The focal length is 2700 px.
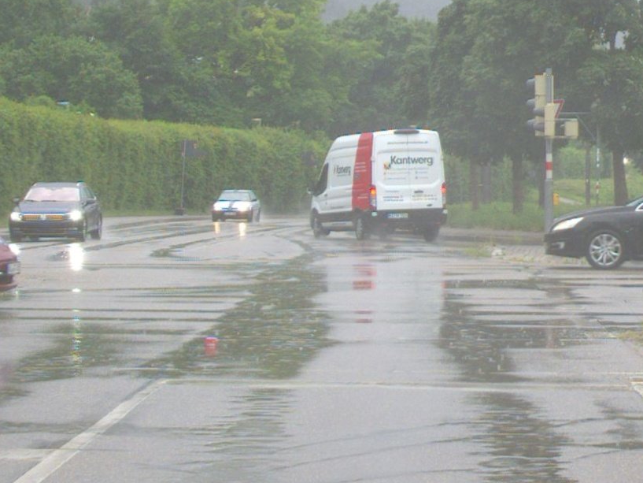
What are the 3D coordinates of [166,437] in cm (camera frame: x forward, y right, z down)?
(1469, -84, 105)

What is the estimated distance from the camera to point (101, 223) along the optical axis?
66.6m

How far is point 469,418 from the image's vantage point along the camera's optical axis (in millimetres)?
15964

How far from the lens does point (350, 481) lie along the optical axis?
43.7 feet

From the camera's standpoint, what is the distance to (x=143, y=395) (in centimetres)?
1762

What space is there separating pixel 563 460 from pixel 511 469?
0.28m

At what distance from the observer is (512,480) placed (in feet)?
43.7

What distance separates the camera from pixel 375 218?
6731 cm

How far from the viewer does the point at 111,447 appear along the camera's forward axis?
1470 centimetres

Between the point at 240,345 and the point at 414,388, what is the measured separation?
17.0ft

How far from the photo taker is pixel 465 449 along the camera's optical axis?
1441cm

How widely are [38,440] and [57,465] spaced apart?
1568mm

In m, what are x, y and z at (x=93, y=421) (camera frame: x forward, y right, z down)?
(15.80, -1.33, 1.04)

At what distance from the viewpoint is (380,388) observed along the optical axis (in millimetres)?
18095

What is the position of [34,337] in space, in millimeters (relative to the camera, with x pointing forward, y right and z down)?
(23341, -2460, 821)
